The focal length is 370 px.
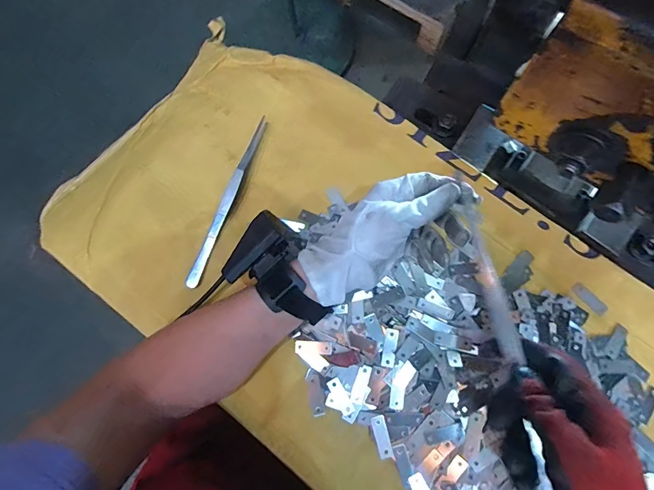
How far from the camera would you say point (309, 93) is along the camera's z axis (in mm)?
408

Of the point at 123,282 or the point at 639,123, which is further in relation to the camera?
the point at 123,282

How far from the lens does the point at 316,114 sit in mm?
407

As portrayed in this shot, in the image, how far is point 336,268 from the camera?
291 mm

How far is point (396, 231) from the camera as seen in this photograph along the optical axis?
28.5 centimetres

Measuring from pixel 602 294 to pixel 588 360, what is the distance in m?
0.068

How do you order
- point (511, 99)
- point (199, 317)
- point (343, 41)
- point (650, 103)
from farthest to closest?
point (343, 41) → point (199, 317) → point (511, 99) → point (650, 103)

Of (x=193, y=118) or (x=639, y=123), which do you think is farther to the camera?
(x=193, y=118)

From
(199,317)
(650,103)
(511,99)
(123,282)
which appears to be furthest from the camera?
(123,282)

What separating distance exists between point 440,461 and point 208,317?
24.1 cm

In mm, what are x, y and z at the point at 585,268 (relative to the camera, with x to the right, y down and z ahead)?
(259, 23, 366)

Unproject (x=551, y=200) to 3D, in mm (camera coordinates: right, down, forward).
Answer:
(235, -47, 382)

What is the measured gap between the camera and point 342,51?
117.8 centimetres

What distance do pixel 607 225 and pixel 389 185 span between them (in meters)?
0.228

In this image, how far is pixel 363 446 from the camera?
1.107 ft

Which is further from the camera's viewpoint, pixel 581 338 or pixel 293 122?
pixel 293 122

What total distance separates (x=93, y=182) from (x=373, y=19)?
104.3 cm

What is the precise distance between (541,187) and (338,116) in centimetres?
22.9

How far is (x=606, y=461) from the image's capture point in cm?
21.9

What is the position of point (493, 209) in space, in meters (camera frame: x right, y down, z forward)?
(0.173, -0.037, 0.381)

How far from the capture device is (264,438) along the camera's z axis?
13.82 inches

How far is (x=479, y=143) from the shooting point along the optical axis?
381mm

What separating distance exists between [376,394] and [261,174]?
0.250 metres
